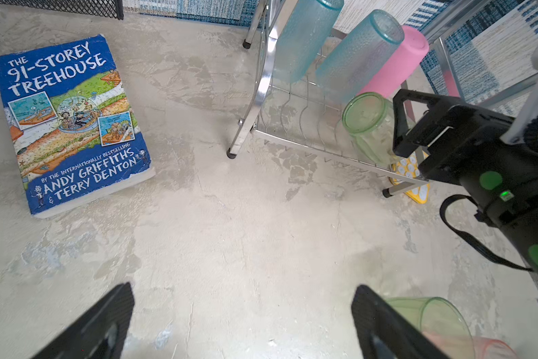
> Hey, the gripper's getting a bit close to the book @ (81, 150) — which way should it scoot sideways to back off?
Right
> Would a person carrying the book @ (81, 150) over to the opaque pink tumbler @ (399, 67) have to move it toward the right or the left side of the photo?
Right
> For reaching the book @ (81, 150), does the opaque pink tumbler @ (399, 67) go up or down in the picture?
Down
